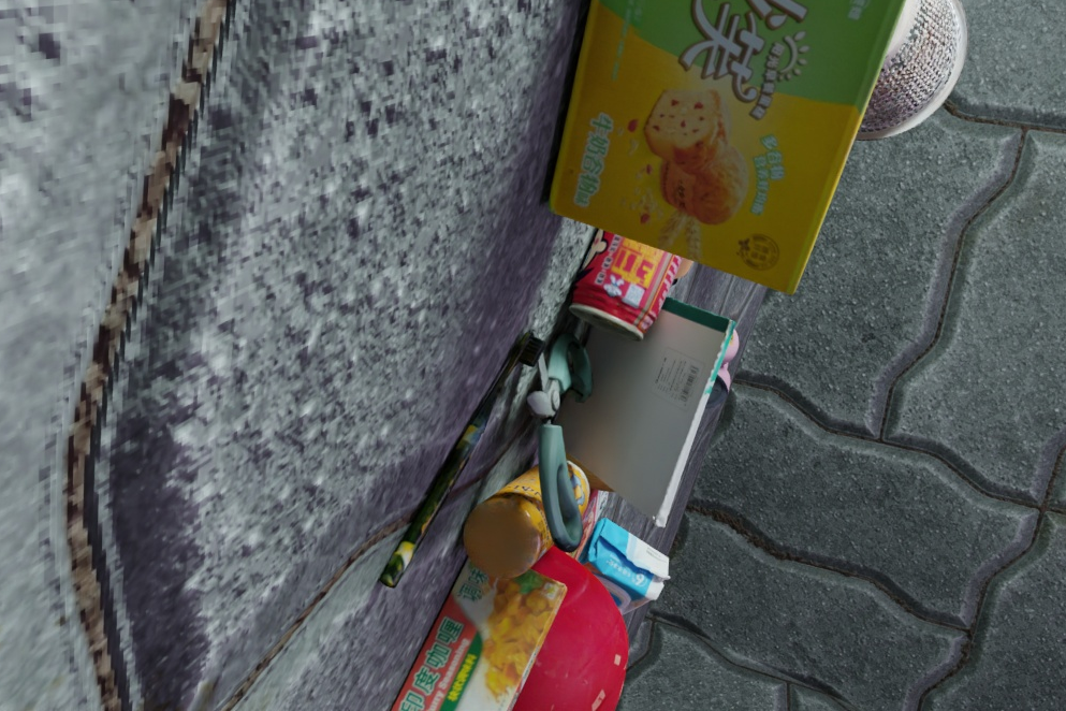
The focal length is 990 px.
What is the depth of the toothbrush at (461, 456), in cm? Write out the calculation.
Edges: (535, 337), (380, 583)
Real span across the view ≈ 18.0 cm
Apparent span = √((535 - 380)² + (583 - 337)²) = 291 px
Depth = focal length × real span / apparent span = 990 × 18.0 / 291 = 61.2 cm
